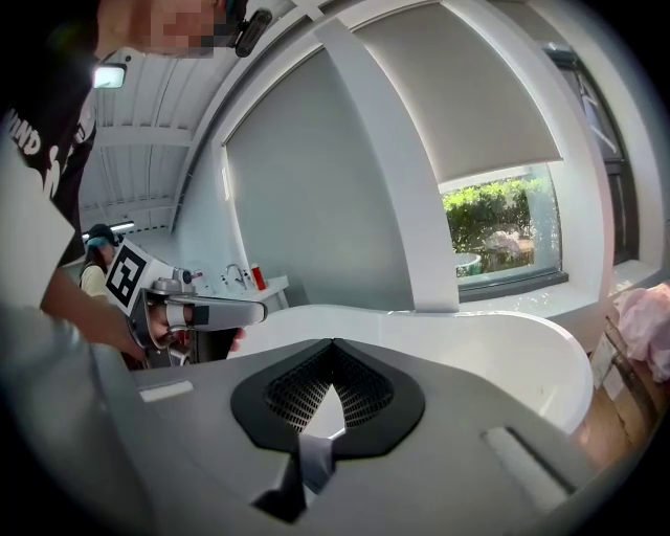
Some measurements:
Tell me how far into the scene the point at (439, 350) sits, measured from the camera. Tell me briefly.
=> Approximately 572 mm.
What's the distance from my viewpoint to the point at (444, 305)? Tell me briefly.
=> The point at (444, 305) sits about 597 mm away.
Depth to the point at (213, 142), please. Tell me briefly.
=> Depth: 1326 mm.
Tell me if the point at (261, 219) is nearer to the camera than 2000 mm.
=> Yes
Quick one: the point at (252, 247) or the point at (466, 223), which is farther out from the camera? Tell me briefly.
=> My answer is the point at (252, 247).
